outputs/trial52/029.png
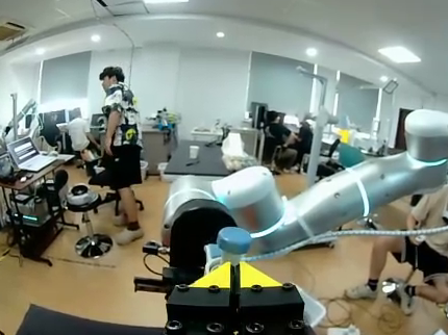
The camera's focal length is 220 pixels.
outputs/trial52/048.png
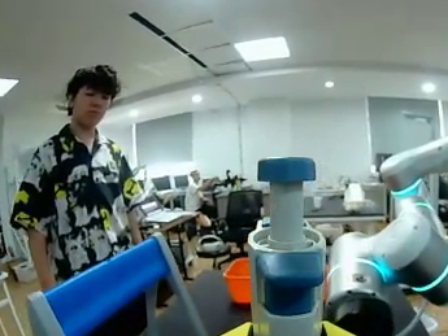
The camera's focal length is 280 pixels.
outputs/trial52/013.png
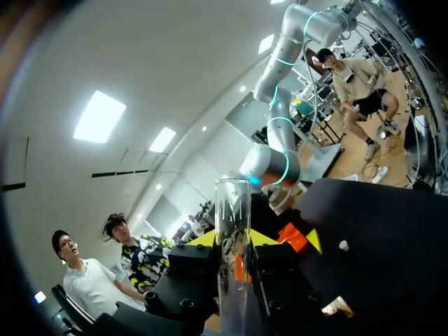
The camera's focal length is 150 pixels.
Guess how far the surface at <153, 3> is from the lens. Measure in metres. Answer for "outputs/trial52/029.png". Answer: 2.34 meters
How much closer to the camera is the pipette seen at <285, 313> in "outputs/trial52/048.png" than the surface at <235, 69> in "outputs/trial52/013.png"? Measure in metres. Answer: 2.99 meters
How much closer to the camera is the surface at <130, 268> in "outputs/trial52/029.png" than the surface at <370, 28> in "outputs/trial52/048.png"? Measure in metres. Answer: 0.97 meters
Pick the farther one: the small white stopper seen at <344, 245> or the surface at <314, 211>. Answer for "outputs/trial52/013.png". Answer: the surface at <314, 211>
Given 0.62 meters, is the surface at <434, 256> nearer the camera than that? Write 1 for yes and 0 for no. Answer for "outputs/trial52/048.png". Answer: 1
